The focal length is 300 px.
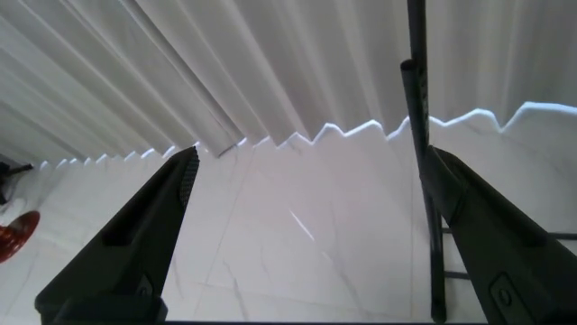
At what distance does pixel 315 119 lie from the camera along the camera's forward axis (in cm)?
136.5

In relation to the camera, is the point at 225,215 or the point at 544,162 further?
the point at 225,215

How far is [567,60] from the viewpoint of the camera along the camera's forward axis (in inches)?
36.38

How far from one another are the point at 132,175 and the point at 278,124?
3.397 feet

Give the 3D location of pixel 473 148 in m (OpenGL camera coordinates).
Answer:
(0.690, 0.059, -1.068)

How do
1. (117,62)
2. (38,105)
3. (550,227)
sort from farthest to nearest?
(38,105)
(117,62)
(550,227)

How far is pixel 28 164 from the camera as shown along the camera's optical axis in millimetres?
2481

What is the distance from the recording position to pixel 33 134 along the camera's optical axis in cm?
202.1

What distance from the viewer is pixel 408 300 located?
87.0cm

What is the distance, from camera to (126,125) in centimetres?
169.8

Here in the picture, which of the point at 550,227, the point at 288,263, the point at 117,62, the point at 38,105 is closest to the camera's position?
the point at 550,227

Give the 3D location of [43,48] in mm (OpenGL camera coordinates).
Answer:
(-1126, 539, -1331)

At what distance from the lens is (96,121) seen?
68.02 inches

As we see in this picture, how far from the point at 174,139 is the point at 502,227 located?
5.696ft

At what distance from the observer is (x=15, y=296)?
165.9 centimetres

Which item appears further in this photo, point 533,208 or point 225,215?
point 225,215

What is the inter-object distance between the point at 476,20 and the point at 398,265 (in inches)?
31.69

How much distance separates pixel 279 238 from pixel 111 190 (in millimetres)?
1272

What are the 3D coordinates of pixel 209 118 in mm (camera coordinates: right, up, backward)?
(-391, 232, -1475)

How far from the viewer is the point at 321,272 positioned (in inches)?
40.20

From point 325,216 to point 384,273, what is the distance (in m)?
0.302

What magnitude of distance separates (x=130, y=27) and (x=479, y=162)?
1422mm
